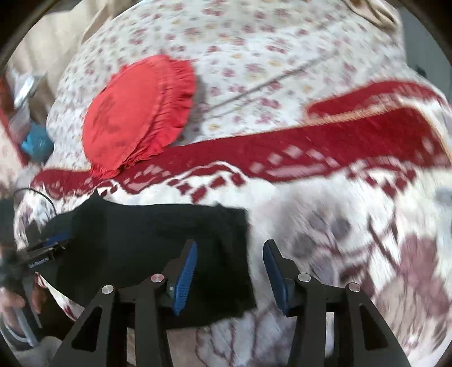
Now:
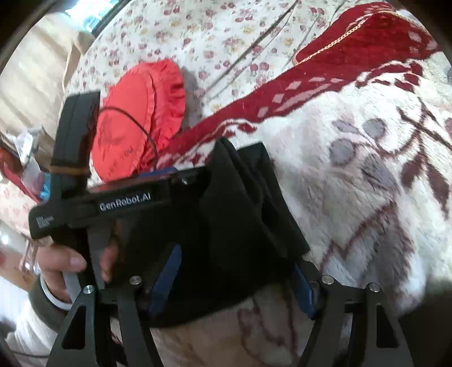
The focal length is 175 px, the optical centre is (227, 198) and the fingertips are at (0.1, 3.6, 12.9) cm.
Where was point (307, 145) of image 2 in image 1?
[280, 228]
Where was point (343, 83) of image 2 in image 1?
[337, 170]
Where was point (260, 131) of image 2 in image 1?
[248, 188]
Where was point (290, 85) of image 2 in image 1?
[291, 148]
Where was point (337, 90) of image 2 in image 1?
[328, 177]
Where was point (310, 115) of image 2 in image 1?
[293, 199]
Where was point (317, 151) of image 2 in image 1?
[285, 237]
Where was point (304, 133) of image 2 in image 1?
[282, 214]
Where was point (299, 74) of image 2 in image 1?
[303, 139]
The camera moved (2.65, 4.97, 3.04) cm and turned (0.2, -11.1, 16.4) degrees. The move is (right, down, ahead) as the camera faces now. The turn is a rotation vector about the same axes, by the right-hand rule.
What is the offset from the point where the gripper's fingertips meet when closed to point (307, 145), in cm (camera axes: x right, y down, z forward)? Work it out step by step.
Same point in image 1: (280, 228)
Lens distortion: too large to triangulate
Estimated depth ≈ 12.0 cm
Right of the camera ≈ 6.2 cm
Down from the camera ≈ -4.1 cm
Offset = (right, down, depth) - fingertips = (6.2, -4.1, 12.0) - (0.1, 3.6, 12.9) = (6.1, -7.7, -0.9) cm
Between the fingers? no
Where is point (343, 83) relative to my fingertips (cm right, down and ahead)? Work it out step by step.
Same point in image 1: (337, 170)
Lens distortion: too large to triangulate
Estimated depth ≈ 11.5 cm
Right of the camera ≈ 11.5 cm
Down from the camera ≈ -11.3 cm
Offset = (right, down, depth) - fingertips = (11.5, -11.3, 11.5) - (0.1, 3.6, 12.9) = (11.4, -14.9, -1.4) cm
Between the fingers? no
